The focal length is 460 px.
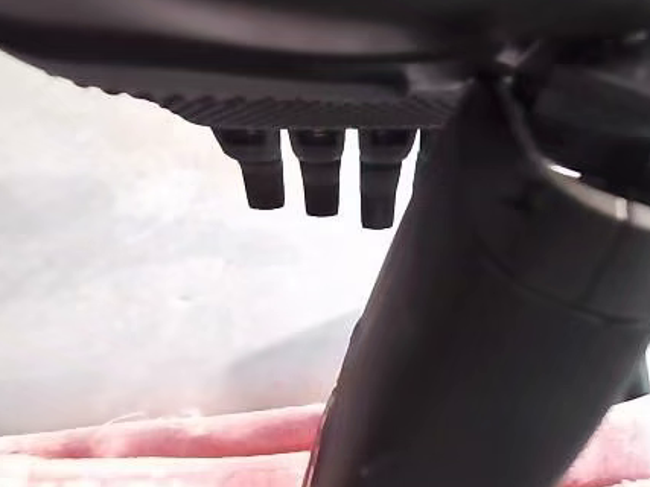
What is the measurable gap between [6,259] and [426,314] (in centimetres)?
24.5

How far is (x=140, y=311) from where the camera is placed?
0.258m

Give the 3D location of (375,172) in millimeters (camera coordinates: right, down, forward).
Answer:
(15, -22, 141)

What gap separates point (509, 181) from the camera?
0.052 meters

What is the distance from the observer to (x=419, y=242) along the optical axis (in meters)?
0.064

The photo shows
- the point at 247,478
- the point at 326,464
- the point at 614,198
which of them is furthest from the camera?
the point at 247,478

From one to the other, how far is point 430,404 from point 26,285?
0.240 m

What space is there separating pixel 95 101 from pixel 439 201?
9.27 inches

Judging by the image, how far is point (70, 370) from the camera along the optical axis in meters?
0.254

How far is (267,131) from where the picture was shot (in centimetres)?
12.0

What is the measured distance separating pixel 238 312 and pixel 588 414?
22.4 cm

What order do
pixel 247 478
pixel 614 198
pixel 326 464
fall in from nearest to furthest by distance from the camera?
pixel 614 198 < pixel 326 464 < pixel 247 478

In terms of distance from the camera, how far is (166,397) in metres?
0.263

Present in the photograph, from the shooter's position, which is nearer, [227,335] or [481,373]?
[481,373]

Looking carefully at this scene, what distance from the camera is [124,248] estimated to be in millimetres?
254

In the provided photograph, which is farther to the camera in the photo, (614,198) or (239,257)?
(239,257)

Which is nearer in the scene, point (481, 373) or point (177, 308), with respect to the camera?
point (481, 373)

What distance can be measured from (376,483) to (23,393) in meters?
0.233

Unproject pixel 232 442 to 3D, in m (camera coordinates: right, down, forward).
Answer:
(-0.044, 0.096, 0.239)

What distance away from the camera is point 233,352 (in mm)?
268

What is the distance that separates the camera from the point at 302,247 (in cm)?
27.1

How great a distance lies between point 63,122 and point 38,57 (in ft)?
0.673

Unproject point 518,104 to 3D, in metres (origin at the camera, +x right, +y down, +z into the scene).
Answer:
(0.023, -0.016, 0.053)
